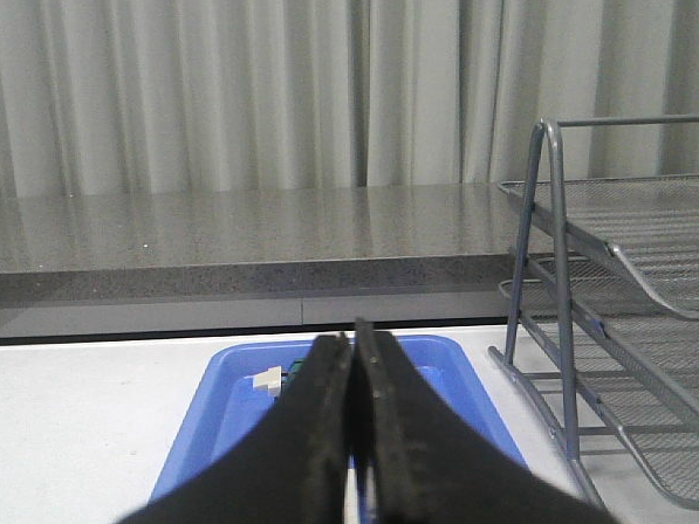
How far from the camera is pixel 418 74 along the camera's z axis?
119.3 cm

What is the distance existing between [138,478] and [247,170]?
86.7 cm

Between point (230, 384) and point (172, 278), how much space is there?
0.186 m

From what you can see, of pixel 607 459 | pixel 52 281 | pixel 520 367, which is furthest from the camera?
pixel 52 281

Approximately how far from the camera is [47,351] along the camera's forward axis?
0.710 metres

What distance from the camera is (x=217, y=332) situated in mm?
750

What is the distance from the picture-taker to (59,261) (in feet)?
2.461

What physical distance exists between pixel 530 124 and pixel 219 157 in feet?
2.273

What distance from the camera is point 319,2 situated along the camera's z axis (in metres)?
1.162

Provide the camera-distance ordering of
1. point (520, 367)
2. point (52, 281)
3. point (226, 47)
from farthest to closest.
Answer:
point (226, 47), point (52, 281), point (520, 367)

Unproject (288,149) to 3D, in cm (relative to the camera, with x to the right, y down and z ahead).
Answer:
(-13.0, -24.1, 121.5)

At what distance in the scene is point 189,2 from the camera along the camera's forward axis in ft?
3.789

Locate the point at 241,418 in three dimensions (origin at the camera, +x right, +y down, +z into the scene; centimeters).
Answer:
(-10.1, 14.7, 54.9)

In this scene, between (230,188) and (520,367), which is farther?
(230,188)

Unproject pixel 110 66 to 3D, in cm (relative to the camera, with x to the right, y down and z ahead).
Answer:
(-51.0, -41.9, 122.1)

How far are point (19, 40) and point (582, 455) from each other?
1286 millimetres

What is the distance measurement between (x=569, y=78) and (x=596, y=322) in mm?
984

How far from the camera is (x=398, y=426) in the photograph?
3.01 inches

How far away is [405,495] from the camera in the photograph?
64mm

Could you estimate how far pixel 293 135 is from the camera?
1214 mm

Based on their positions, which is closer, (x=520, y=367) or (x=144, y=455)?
(x=144, y=455)

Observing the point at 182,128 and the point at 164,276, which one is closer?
the point at 164,276

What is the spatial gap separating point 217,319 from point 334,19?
0.720 metres
